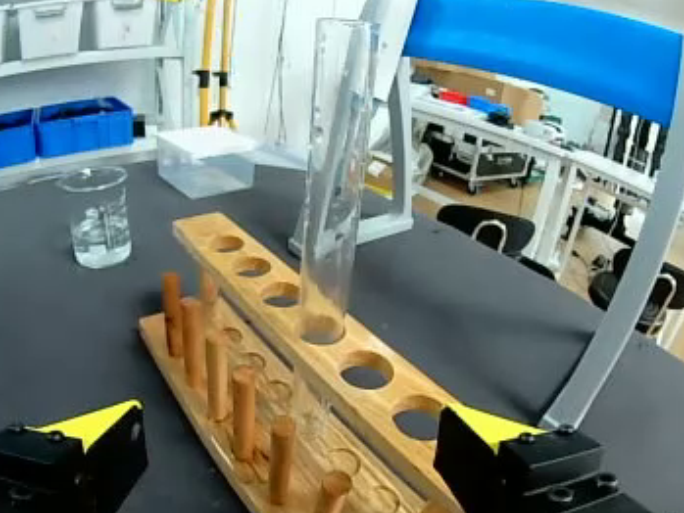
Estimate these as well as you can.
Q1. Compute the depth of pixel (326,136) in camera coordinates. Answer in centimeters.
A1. 13.6 cm

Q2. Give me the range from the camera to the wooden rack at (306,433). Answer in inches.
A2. 8.1 in

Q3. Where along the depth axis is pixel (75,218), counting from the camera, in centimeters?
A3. 31.2 cm

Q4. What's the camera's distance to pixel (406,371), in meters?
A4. 0.161 m

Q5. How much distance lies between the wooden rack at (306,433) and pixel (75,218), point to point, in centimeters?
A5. 27.6 cm

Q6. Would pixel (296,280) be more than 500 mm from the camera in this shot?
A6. no

